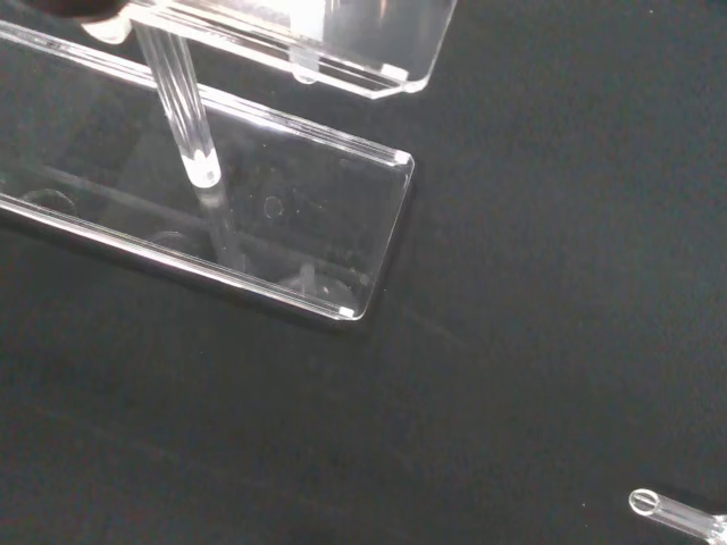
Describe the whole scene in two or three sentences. Clear plastic pieces with straight edges are seen against a dark, plain surface, including a long shallow one at the left and another at the top. A clear rod-like piece slants down over the left one. Part of another clear, narrow piece with a rounded end shows in the bottom right corner.
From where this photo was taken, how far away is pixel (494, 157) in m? 0.379
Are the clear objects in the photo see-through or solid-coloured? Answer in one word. See-through
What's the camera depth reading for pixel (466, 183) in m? 0.373
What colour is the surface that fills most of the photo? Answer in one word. Black
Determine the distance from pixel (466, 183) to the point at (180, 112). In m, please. 0.154
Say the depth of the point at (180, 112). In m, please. 0.296
